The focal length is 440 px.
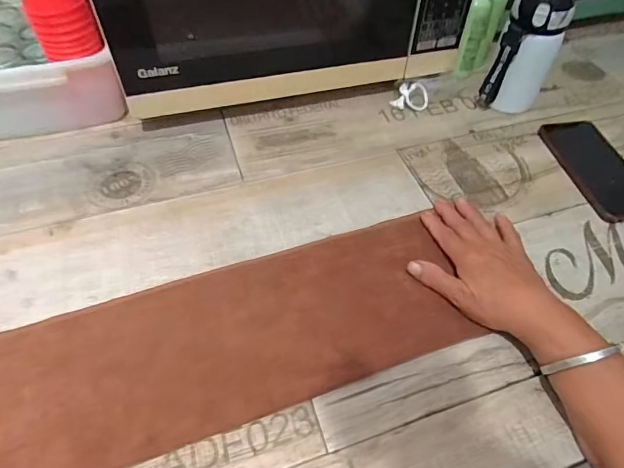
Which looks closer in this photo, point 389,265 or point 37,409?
point 37,409

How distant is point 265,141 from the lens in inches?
22.00

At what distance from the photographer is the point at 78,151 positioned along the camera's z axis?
54.3 centimetres

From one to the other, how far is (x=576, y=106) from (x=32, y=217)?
0.708m

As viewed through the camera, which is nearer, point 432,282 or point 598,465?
point 598,465

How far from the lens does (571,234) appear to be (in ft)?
1.532

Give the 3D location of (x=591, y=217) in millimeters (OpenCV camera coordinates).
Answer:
(314, -19, 485)

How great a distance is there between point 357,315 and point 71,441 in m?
0.239

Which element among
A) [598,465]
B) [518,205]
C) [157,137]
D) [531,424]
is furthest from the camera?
[157,137]

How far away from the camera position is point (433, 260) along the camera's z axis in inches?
16.83

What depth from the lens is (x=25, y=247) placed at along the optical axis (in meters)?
0.455

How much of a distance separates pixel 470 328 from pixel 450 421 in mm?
77

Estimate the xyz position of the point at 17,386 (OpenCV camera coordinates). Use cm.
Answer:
(-23.5, 12.1, 36.4)

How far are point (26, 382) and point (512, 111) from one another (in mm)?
618

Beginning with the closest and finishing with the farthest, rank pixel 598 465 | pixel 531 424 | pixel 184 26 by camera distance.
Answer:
pixel 598 465, pixel 531 424, pixel 184 26

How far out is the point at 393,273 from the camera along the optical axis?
16.83 inches

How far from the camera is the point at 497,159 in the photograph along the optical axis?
542 mm

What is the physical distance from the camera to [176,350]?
37.6 centimetres

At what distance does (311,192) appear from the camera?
50.2 cm

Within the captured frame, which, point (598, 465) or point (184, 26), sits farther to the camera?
point (184, 26)

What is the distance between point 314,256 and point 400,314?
0.100 meters

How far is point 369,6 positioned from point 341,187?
13.91 inches

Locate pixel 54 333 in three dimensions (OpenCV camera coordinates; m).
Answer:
(-0.225, 0.086, 0.395)
